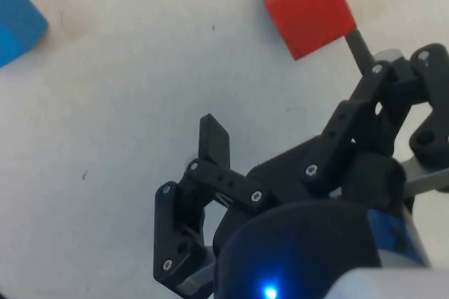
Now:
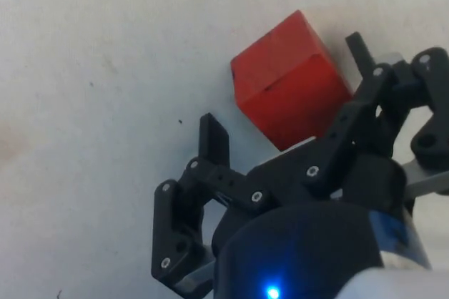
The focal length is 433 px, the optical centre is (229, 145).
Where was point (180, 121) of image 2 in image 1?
[213, 26]
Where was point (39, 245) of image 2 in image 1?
[79, 122]
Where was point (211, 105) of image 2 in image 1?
[240, 17]
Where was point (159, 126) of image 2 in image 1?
[196, 28]
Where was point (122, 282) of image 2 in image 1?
[139, 169]
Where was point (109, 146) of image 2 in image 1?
[154, 39]
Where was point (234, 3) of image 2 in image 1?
out of view
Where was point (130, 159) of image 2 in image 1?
[168, 55]
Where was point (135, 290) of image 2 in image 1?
[148, 178]
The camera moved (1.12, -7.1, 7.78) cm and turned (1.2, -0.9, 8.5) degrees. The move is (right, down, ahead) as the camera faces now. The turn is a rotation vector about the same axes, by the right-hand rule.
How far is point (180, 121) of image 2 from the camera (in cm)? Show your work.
Match in image 1: (213, 26)
Lens distortion: small
Corrected for the turn = (213, 26) rotated by (-1.2, 0.9, -8.5) degrees = (203, 39)
Disparity in y = 39 − 121 = -82 px
Pixels from centre = 39 − 145 = -106 px
Depth = (focal length × move down − pixels from centre × move ahead) ÷ disparity = (433 × (-7.1) − (-106) × 7.78) ÷ (-82) = (-3074.3 − (-824.68)) ÷ (-82) = -2249.62 ÷ (-82) = 27.4 cm
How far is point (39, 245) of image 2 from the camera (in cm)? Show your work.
Match in image 1: (79, 122)
Lens distortion: small
Corrected for the turn = (79, 122) rotated by (-1.2, 0.9, -8.5) degrees = (86, 153)
Disparity in y = 153 − 245 = -92 px
Pixels from centre = 153 − 145 = 8 px
Depth = (focal length × move down − pixels from centre × move ahead) ÷ disparity = (433 × (-7.1) − 8 × 7.78) ÷ (-92) = (-3074.3 − 62.24) ÷ (-92) = -3136.54 ÷ (-92) = 34.1 cm
